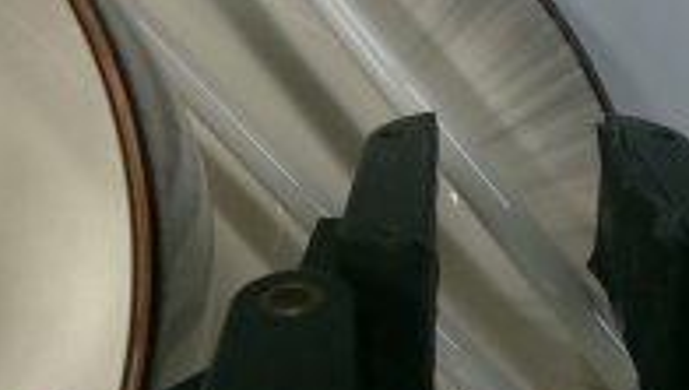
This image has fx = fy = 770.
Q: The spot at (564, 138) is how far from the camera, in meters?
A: The distance between the lens and the spot at (564, 138) is 0.122 meters.
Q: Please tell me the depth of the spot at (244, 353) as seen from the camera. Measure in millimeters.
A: From where the picture was taken, the spot at (244, 353) is about 66 millimeters away.
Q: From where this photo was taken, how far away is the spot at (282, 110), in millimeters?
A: The estimated depth of the spot at (282, 110) from the camera is 144 millimeters.
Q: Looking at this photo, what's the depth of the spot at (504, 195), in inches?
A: The spot at (504, 195) lies at roughly 4.5 inches from the camera.
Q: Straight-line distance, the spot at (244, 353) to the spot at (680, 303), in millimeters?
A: The spot at (680, 303) lies at a distance from the spot at (244, 353) of about 41 millimeters.
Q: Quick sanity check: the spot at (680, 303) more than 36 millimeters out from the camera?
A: yes
